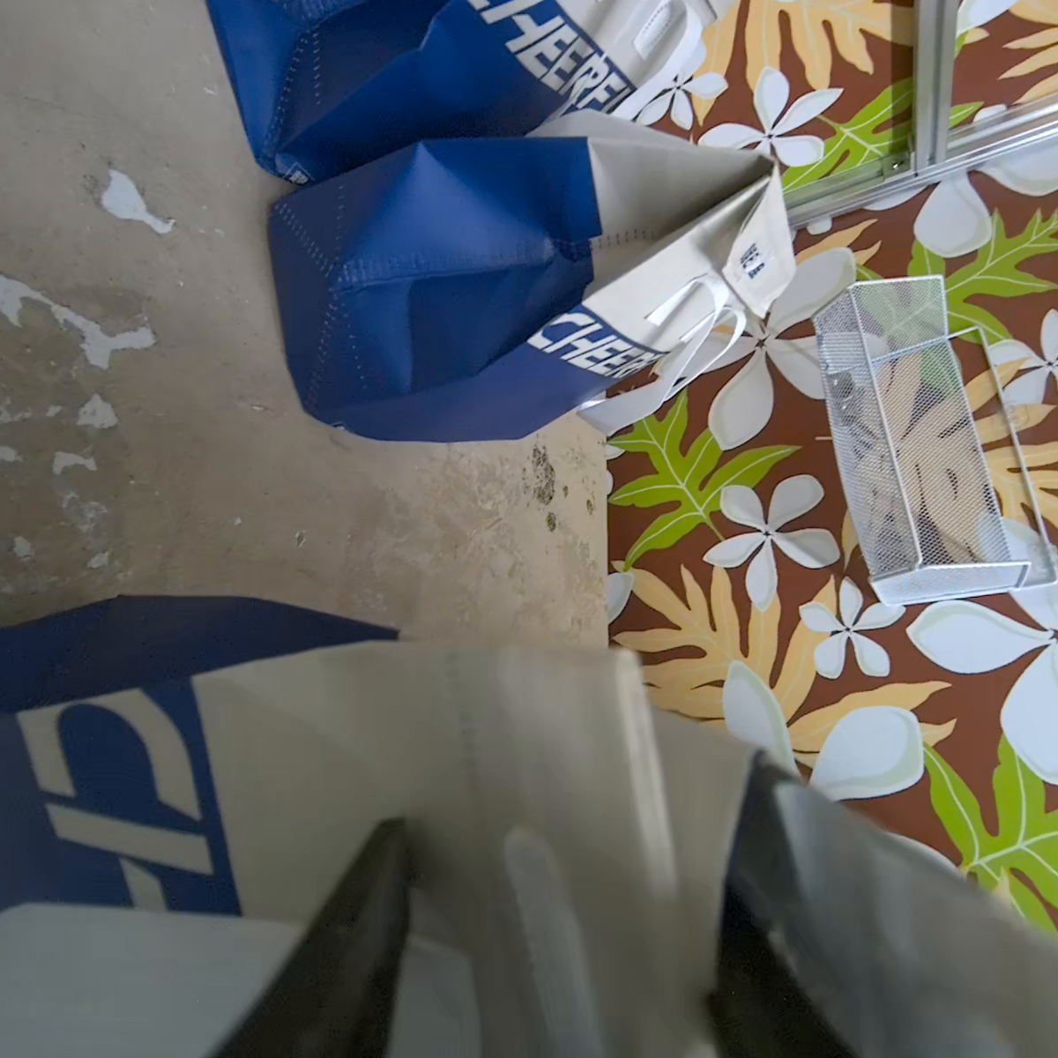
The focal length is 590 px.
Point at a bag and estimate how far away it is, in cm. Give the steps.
Location: (494, 273)
Edge pixels: (282, 321), (790, 243)
Apparent span = sqrt((790 - 282)^2 + (321 - 243)^2) = 514 px
True span ≈ 28.0 cm
Depth = focal length * true span / apparent span = 590 * 28.0 / 514 = 32.1 cm
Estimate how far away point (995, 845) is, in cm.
51.8
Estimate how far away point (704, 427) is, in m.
0.77
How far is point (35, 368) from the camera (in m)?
0.24
